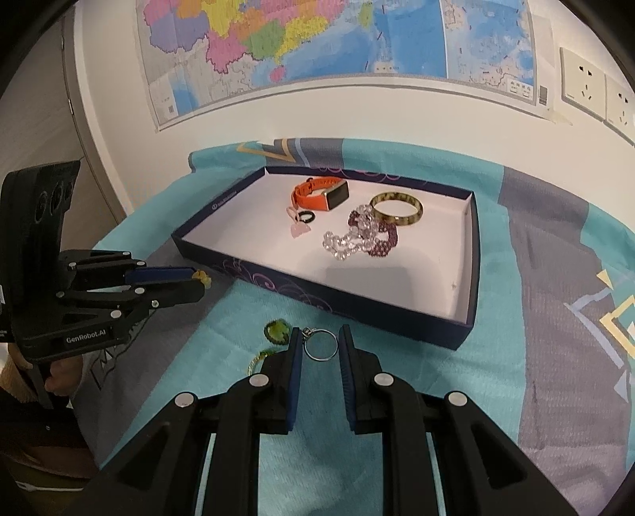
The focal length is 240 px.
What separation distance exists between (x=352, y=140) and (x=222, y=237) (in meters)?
0.250

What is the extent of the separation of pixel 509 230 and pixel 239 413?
294 mm

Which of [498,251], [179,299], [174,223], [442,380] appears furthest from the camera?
[174,223]

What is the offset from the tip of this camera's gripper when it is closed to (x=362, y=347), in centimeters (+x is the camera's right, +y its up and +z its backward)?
(2.8, -1.2, -2.6)

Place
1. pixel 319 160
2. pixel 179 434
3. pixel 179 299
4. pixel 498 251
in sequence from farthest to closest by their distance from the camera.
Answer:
1. pixel 319 160
2. pixel 498 251
3. pixel 179 299
4. pixel 179 434

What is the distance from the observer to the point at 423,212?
253 millimetres

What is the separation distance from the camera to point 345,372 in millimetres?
92

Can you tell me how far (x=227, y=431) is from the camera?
0.176ft

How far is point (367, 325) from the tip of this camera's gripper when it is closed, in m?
0.049

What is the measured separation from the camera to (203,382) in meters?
0.149

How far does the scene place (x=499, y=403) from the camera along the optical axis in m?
0.107

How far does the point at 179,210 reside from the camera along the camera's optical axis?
0.356m

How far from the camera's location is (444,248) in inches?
8.25

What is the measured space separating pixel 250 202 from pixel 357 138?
20.2 centimetres

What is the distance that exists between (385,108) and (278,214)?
0.229 m

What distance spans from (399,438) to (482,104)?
1.233 feet

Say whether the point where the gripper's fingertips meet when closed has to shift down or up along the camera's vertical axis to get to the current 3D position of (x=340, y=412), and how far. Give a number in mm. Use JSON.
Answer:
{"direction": "down", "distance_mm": 45}

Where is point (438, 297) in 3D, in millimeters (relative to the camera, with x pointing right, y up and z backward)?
(93, -18, -173)

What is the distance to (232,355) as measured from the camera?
16.4 cm

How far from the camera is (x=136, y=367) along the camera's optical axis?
159 millimetres

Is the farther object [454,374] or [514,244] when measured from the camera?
[514,244]

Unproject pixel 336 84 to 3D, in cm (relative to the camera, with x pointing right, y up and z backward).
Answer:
(2.8, 29.7, -29.5)

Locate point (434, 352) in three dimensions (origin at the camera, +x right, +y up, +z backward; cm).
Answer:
(7.7, -5.1, -14.3)

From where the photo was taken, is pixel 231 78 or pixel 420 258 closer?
pixel 420 258

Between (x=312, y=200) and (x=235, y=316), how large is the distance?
15.4 cm

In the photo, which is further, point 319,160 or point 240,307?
point 319,160

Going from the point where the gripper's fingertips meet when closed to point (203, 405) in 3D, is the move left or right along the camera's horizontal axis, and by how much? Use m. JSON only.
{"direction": "left", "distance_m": 0.041}
